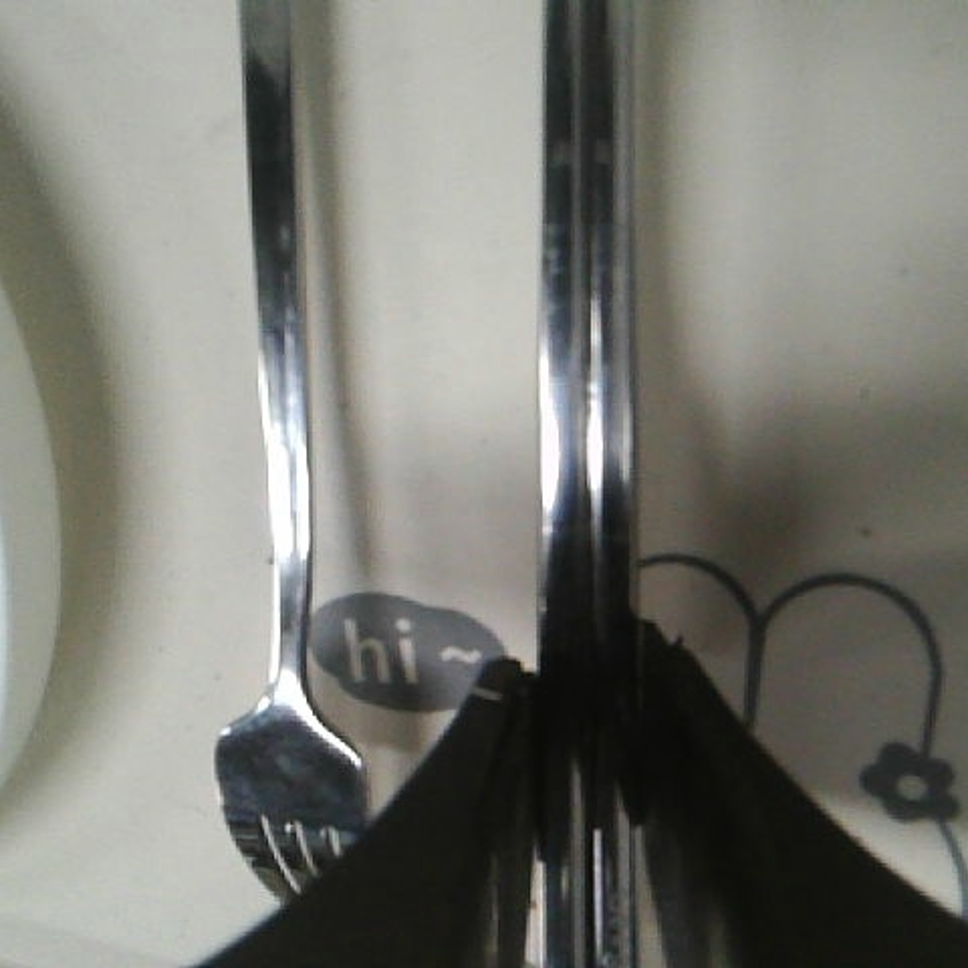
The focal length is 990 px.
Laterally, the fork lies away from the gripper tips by 0.043 m left.
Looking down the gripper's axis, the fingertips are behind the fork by 0.018 m.
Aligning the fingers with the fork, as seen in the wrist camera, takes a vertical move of 0.020 m down.
